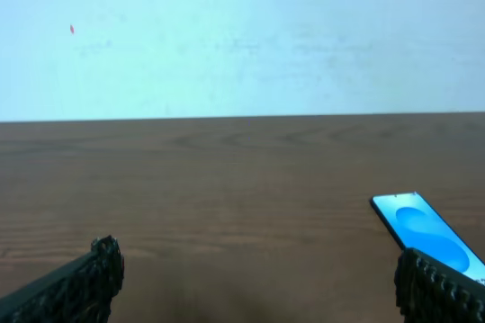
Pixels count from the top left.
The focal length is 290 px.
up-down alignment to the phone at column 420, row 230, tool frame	15.6 cm down
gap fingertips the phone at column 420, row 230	32.5 cm
